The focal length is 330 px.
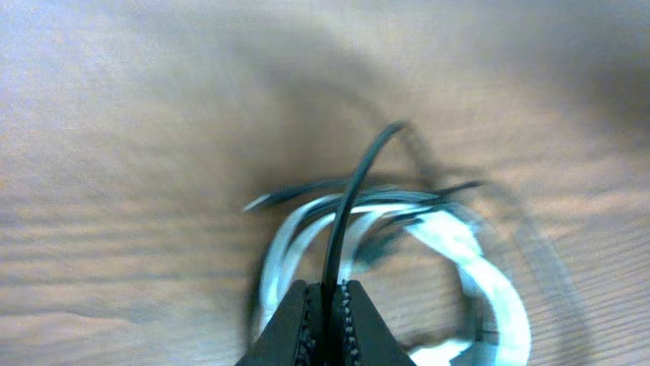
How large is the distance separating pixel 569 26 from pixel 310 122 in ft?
0.778

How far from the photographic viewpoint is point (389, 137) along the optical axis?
0.226 m

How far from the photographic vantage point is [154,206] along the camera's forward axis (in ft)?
0.644

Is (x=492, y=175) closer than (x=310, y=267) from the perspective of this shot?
No

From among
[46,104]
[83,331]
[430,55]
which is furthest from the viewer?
[430,55]

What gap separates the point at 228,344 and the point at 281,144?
0.121 metres

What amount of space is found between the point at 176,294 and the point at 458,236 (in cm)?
17.3

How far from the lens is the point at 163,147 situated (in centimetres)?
20.7

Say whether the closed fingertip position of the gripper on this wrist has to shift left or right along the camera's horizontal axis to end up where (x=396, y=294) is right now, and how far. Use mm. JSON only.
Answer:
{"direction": "right", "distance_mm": 42}

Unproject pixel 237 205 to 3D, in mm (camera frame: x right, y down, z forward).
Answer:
(-55, 14, 202)

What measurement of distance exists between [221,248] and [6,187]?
0.130 m

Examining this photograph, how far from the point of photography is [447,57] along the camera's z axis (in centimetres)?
25.1

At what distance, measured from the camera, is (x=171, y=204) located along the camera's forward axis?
0.198m

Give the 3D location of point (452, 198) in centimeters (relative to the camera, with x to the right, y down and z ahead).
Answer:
(8.2, 1.0, 21.8)

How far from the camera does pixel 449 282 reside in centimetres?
20.2

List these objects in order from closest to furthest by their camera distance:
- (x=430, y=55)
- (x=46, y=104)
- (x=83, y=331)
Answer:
(x=83, y=331), (x=46, y=104), (x=430, y=55)

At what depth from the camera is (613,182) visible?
234 mm

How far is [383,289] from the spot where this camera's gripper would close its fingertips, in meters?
0.111

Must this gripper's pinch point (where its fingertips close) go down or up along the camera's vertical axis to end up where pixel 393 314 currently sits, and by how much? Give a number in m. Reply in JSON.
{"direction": "down", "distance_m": 0.043}

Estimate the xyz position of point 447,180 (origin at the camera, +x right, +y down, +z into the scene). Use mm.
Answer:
(80, -2, 221)

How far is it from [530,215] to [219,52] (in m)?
0.241

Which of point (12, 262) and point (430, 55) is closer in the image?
point (12, 262)

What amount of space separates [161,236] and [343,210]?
4.28 inches

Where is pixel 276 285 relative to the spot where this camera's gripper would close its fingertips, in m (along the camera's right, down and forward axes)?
(-0.029, 0.025, 0.096)

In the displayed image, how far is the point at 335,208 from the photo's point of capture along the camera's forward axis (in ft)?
0.681

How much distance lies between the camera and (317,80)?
233mm

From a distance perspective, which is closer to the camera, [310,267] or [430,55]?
[310,267]
